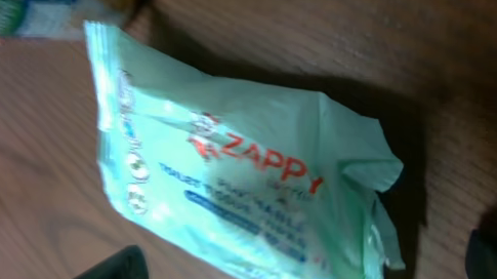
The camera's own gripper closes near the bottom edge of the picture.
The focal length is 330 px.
What would it take, sideways and vertically, for the arm to point at the teal packet? Give it in cm. Answer: 1.4 cm to the left; 2.6 cm up.
Forward gap along the approach axis between gripper tips and the teal packet? Give it in cm. Answer: Around 1.1 cm.
